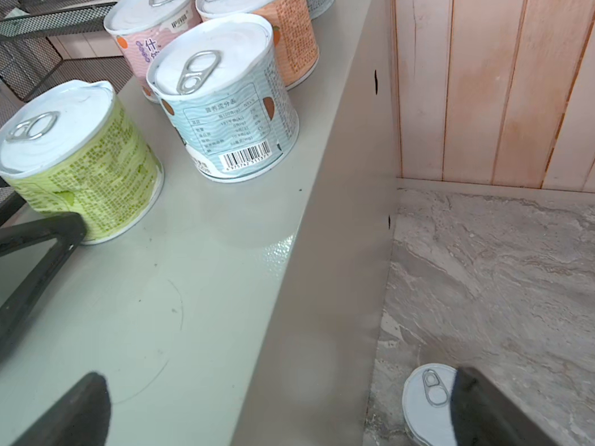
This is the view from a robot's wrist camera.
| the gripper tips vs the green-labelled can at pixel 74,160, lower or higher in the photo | lower |
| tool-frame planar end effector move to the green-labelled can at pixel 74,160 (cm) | left 10.1, up 0.5 |
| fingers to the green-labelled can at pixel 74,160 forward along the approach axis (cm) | 12.0 |
